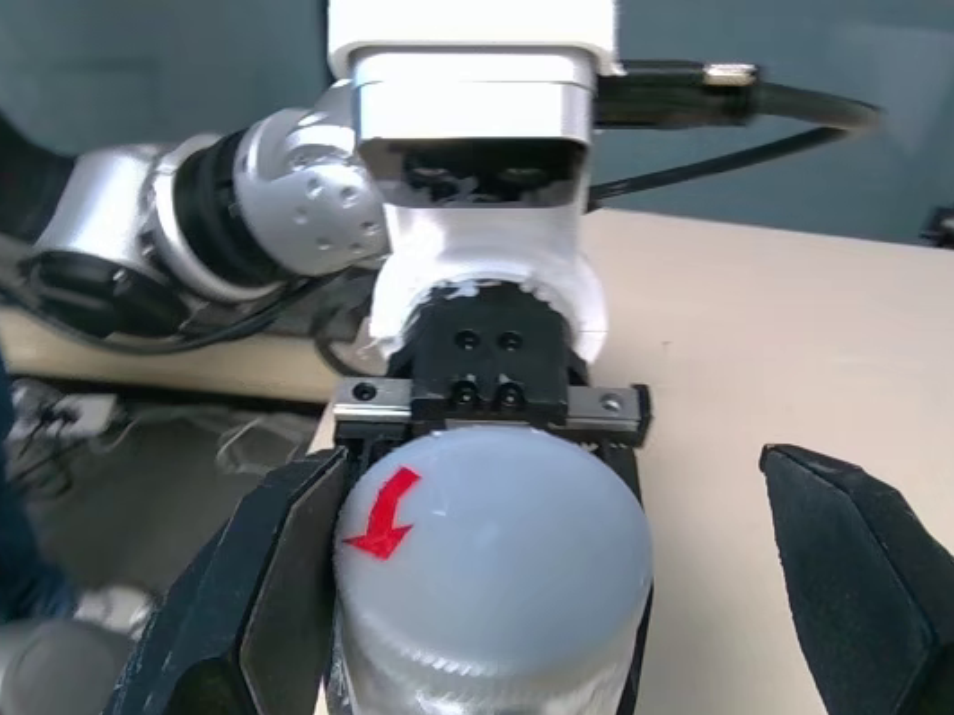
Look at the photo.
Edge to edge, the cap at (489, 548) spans 49 mm.
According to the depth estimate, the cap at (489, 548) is 111 mm from the camera.
